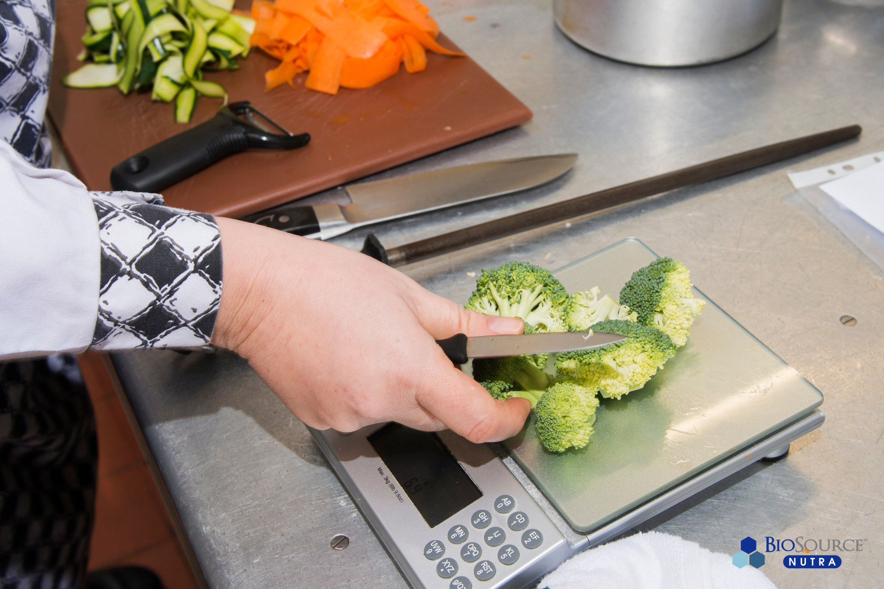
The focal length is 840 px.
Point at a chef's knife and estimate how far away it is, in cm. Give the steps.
Pixel: (416, 193)
Edge pixels: (244, 220), (575, 159)
Size in pixels = √((575 - 244)² + (220 - 159)²) = 337 px
Real size ≈ 21.2 cm
Depth = focal length · real size / size in pixels = 840 · 21.2 / 337 = 52.8 cm
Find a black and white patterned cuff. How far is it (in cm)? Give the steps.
Pixel: (154, 273)
Edge pixels: (146, 195), (163, 345)
Size in pixels = √((163 - 146)² + (345 - 195)²) = 151 px
Real size ≈ 6.3 cm
Depth = focal length · real size / size in pixels = 840 · 6.3 / 151 = 35.0 cm
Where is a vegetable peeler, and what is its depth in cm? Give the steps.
Pixel: (200, 148)
Edge pixels: (110, 180), (308, 134)
Size in pixels = √((308 - 110)² + (180 - 134)²) = 203 px
Real size ≈ 13.0 cm
Depth = focal length · real size / size in pixels = 840 · 13.0 / 203 = 53.8 cm
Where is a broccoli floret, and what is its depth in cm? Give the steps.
Pixel: (619, 358)
Edge pixels: (559, 373), (673, 343)
Size in pixels = √((673 - 559)² + (373 - 343)²) = 118 px
Real size ≈ 5.1 cm
Depth = focal length · real size / size in pixels = 840 · 5.1 / 118 = 36.3 cm
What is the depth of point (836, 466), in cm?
39.2
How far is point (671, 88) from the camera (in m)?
0.63
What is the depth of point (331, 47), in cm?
60.1
